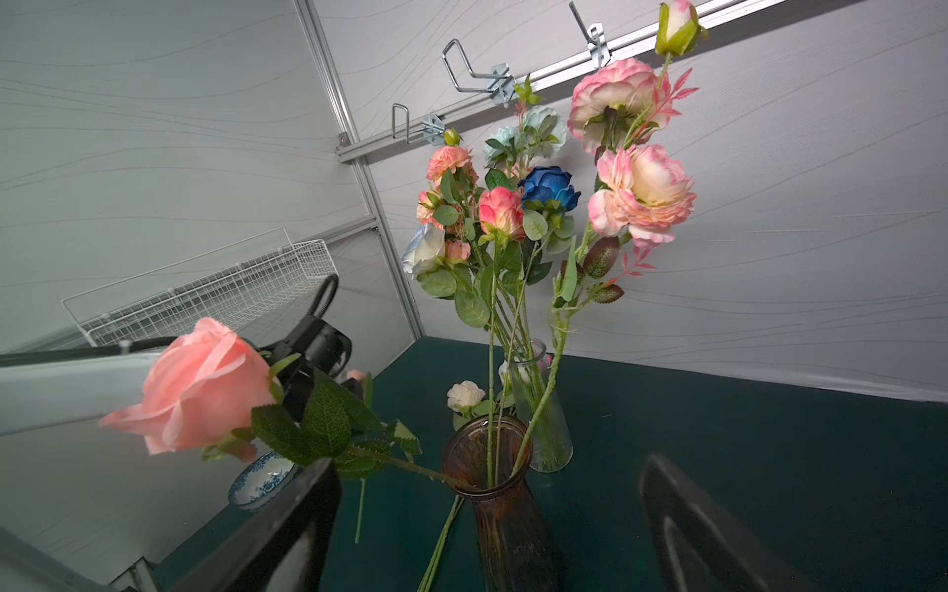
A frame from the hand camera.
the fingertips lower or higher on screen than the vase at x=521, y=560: Higher.
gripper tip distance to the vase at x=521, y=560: 35.8 centimeters.
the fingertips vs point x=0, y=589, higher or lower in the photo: Higher.
